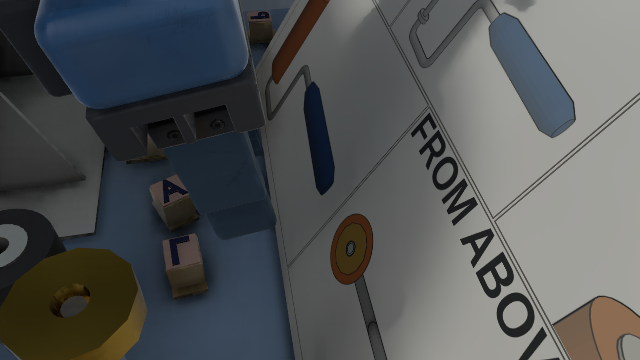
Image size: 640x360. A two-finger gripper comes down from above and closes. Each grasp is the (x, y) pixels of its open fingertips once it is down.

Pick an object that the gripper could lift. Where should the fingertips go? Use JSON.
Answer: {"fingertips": [[150, 281], [222, 264]]}

